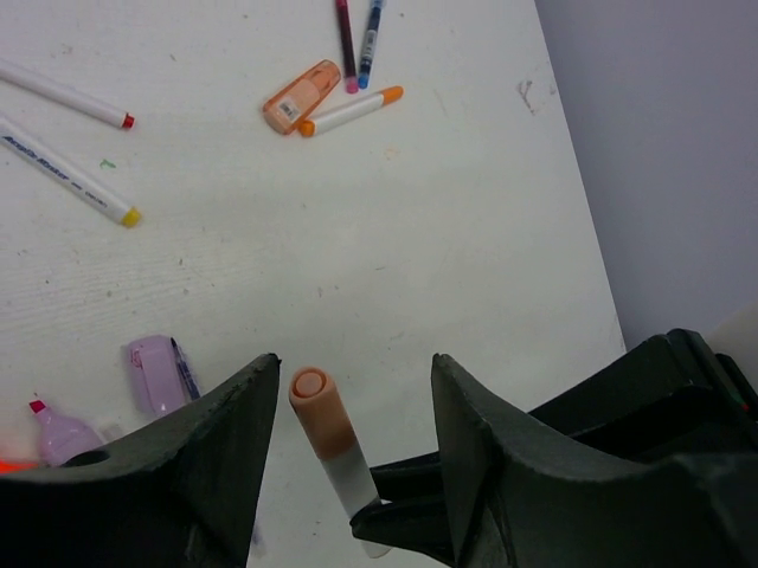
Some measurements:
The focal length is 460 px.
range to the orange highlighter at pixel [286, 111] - 13.2 inches.
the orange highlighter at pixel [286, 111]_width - 1.0 inches.
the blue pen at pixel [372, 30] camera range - 16.3 inches.
